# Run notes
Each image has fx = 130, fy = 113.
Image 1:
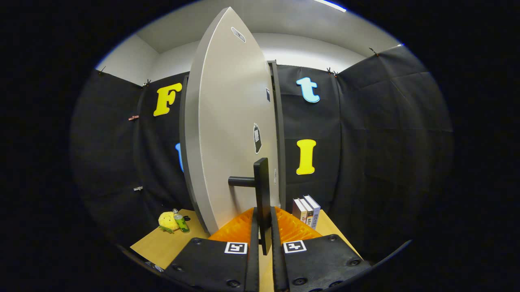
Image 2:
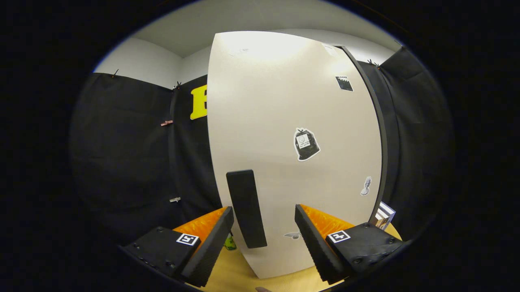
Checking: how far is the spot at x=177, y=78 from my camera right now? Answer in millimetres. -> roughly 972 millimetres
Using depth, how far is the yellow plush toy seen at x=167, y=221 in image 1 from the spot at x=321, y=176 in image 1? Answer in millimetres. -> roughly 1183 millimetres
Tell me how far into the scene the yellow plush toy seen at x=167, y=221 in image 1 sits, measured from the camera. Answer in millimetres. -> roughly 557 millimetres
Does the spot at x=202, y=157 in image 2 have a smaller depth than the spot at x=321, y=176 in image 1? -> yes
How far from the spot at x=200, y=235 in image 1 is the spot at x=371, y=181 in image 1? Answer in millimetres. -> roughly 1181 millimetres
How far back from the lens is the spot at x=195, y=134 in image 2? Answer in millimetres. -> roughly 856 millimetres
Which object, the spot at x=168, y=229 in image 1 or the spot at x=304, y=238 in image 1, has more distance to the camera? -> the spot at x=168, y=229 in image 1
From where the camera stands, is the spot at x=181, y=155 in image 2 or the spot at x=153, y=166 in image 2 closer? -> the spot at x=153, y=166 in image 2
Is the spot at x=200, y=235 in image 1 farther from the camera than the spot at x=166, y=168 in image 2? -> no
